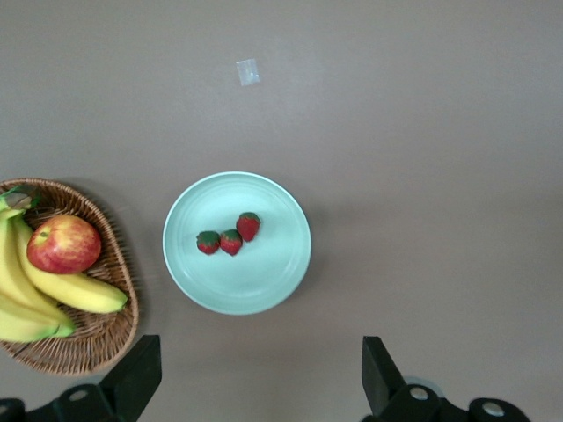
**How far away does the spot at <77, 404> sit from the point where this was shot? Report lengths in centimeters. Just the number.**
9.8

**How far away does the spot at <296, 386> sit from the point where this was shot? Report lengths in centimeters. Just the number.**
52.9

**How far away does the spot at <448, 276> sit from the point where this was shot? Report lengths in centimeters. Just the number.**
50.2

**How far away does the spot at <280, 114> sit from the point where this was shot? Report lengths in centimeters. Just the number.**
45.0

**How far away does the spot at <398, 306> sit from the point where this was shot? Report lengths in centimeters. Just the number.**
50.8

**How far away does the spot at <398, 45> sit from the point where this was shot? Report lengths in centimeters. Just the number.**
43.8

